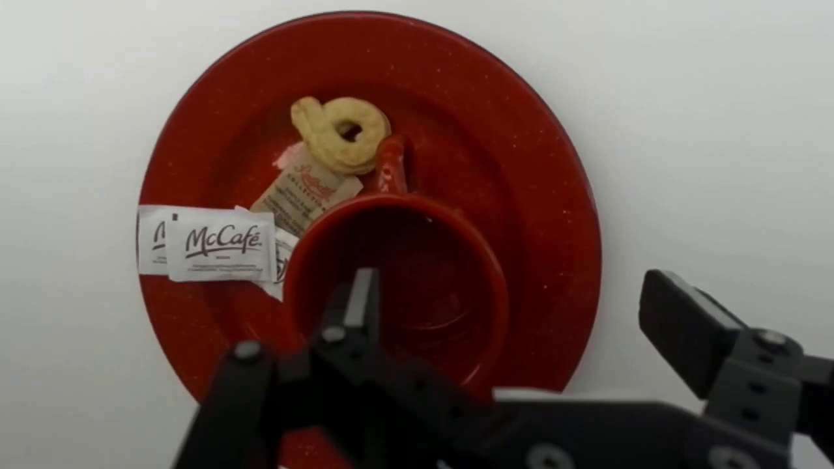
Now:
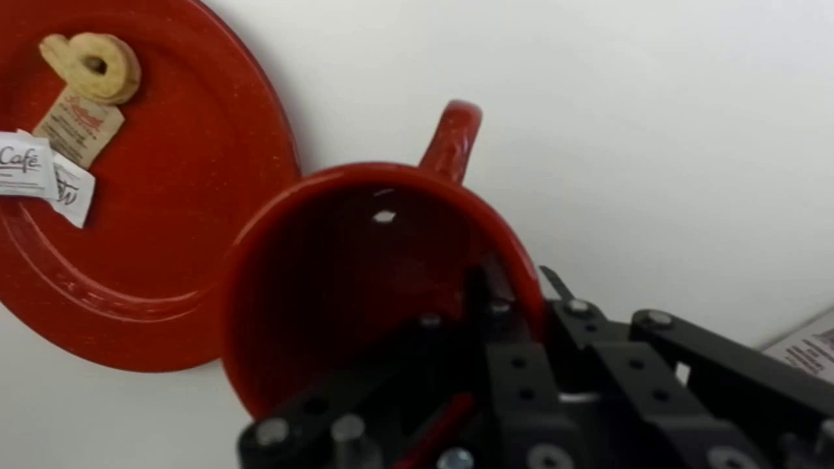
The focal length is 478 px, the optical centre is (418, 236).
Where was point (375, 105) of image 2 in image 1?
[677, 146]
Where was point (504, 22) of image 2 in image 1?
out of view
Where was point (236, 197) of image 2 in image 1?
[500, 264]
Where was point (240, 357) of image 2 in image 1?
moved
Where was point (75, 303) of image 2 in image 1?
hidden
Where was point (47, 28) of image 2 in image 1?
[293, 92]
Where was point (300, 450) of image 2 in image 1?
on the gripper
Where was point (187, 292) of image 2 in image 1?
hidden
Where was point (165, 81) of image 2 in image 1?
[419, 139]
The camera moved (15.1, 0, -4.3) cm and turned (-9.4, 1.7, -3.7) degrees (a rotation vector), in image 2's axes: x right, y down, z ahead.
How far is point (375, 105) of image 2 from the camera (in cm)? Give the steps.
In image 1: (677, 146)
Lens distortion: small
Corrected for the turn = (677, 146) rotated by (9.4, -1.7, 3.7) degrees = (677, 81)
Shift in x = 677 − 375 = 302 px
Pixels from centre = 677 − 418 = 259 px
Depth = (focal length × move right − pixels from centre × move ahead) ÷ shift = (478 × 15.1 − 259 × (-4.3)) ÷ 302 = (7217.8 − (-1113.7)) ÷ 302 = 8331.5 ÷ 302 = 27.6 cm
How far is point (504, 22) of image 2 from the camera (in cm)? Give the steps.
In image 1: out of view, so can't triangulate
Estimated depth ≈ 25.3 cm
